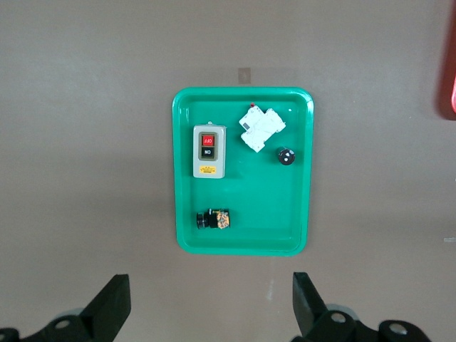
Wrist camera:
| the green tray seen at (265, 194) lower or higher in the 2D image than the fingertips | Higher |
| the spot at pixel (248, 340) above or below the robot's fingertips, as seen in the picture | Below |
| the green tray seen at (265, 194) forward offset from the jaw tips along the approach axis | 40.3 centimeters |
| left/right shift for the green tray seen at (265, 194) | Right by 8.2 centimeters |
